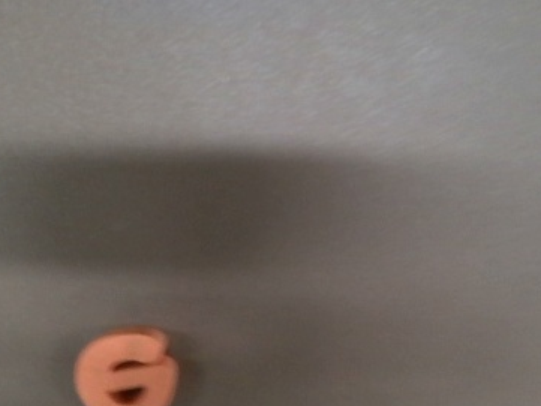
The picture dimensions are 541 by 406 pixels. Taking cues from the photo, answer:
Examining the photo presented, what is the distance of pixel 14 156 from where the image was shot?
0.15m

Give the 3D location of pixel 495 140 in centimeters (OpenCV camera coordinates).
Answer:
(5.8, -1.6, 15.2)

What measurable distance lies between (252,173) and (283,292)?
0.109 ft

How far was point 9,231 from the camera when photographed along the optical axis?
0.499ft

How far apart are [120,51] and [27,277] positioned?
0.210 feet

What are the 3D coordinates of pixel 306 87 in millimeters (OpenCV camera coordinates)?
(9, -29, 150)

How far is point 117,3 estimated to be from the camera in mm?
147

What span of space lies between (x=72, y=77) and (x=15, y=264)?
5.1 centimetres

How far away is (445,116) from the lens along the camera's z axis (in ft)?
0.49

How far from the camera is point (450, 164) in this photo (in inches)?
5.99

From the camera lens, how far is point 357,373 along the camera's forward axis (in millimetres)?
158

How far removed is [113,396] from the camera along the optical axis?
15.0cm

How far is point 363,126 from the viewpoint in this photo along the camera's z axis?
15.1cm

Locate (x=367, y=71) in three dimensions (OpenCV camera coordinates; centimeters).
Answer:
(2.5, -3.3, 14.9)

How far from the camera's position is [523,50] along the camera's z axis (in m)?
0.15

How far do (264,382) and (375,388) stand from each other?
0.102ft
